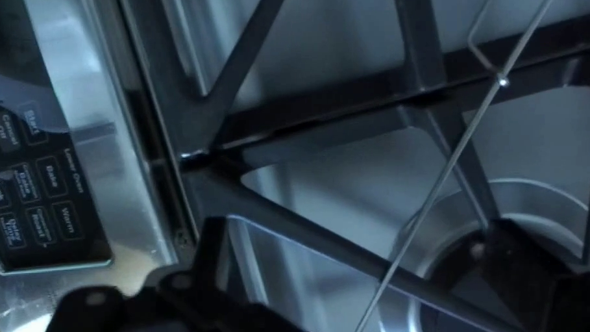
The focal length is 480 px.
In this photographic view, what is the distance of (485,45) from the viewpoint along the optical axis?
0.21 meters

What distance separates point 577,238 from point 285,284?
17.2 cm

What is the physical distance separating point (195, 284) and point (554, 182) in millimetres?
243

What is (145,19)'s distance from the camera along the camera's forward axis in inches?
7.25

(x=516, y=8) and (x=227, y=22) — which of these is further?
(x=516, y=8)

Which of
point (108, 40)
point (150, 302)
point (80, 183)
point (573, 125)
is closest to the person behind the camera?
point (150, 302)

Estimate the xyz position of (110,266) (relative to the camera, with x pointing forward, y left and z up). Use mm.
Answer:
(221, 88, -48)

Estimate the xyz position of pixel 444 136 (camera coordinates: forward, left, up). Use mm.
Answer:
(194, -59, 11)

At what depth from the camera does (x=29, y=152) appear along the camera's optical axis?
224 mm

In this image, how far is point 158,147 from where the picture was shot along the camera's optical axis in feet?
0.69

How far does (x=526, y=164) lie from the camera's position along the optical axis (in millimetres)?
282

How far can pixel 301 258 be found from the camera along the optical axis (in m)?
0.26

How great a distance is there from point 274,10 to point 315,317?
172mm

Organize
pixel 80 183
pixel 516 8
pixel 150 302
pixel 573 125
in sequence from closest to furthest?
pixel 150 302, pixel 80 183, pixel 516 8, pixel 573 125

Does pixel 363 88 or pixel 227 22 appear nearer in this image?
pixel 363 88

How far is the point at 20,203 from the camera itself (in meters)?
0.24

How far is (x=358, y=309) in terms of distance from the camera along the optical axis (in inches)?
10.75

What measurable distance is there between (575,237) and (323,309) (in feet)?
0.50

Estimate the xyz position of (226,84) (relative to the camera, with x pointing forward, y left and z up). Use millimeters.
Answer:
(185, 27, 31)

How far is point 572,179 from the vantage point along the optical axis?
11.15 inches

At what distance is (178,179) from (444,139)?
4.53 inches

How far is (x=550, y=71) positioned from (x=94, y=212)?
0.21m

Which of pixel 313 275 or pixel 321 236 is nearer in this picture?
pixel 321 236
